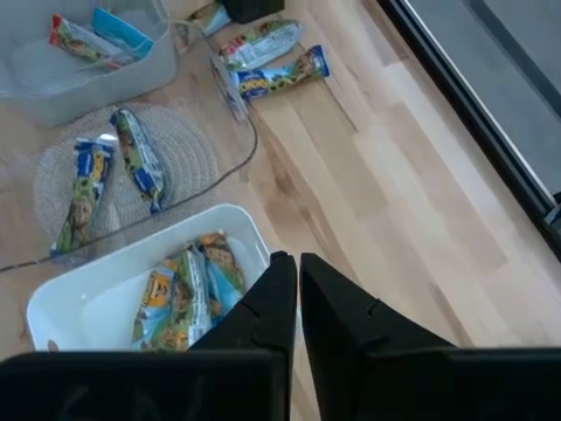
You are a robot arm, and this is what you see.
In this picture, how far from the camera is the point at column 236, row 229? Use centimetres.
36.3 cm

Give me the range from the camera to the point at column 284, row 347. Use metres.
0.060 m

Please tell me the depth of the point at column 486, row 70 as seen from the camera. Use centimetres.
157.7 cm

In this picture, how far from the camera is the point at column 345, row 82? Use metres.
0.479 m

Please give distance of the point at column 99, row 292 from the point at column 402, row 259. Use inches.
12.3 in

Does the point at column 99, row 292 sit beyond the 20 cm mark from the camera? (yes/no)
yes

